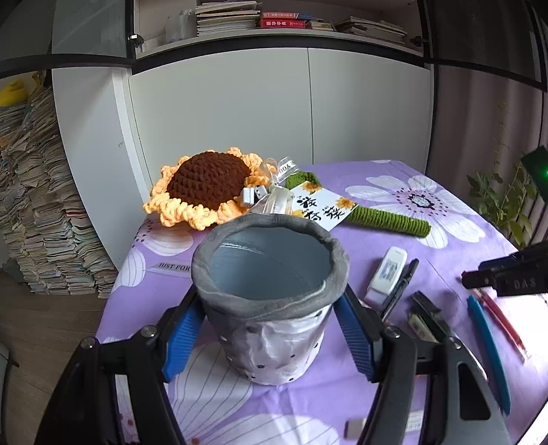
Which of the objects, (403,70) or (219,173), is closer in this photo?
(219,173)

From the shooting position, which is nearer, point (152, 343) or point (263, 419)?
point (152, 343)

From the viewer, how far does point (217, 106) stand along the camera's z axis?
55.6 centimetres

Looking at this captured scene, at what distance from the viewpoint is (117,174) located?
52.7 centimetres

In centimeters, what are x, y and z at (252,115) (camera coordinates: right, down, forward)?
(-6.1, -30.4, 59.0)

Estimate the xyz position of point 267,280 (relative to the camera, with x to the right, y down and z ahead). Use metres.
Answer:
(-0.004, 0.035, 0.134)

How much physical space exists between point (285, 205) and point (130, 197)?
0.544 meters

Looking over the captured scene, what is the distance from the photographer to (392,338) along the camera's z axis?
0.067 meters

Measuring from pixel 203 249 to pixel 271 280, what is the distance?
0.050 m

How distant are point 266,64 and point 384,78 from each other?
395 millimetres

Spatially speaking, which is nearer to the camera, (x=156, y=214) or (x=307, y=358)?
(x=307, y=358)

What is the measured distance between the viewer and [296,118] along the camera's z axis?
0.619 meters

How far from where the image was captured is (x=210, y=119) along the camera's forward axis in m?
0.571

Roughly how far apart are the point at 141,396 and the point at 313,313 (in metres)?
0.067

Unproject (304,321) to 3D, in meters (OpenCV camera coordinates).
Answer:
(0.012, 0.038, 0.082)

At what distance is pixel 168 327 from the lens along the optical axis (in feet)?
0.250

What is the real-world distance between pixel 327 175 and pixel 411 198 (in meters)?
0.170

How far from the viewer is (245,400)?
0.405 feet

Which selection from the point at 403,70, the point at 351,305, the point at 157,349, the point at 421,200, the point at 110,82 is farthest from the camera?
the point at 403,70

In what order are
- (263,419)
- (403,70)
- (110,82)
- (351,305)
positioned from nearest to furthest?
(351,305) < (263,419) < (110,82) < (403,70)

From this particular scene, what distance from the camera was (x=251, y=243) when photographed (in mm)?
122

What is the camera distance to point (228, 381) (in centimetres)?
13.6

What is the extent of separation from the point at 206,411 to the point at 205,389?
0.062ft
